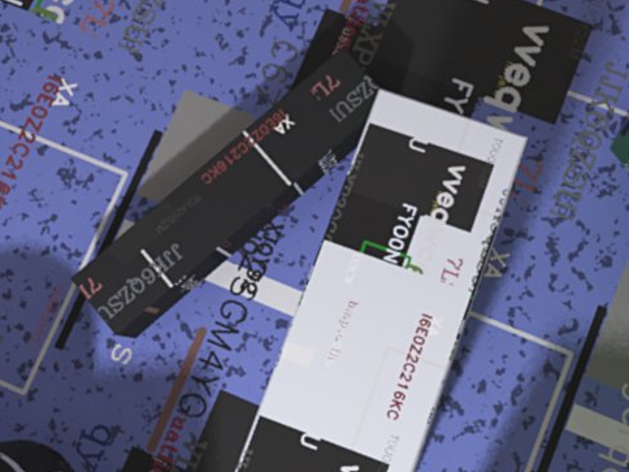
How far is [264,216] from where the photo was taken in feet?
1.767

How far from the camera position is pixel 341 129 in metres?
0.524

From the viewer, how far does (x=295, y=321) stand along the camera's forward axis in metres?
0.342

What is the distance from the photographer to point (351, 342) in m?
0.339

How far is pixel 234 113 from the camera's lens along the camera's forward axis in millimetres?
570

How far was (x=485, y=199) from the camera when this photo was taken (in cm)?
34.0

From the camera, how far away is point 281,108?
20.87 inches

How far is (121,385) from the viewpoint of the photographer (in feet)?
1.819

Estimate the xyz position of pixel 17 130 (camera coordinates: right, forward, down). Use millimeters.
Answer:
(-173, 586, -62)

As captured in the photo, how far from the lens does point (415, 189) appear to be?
344 mm
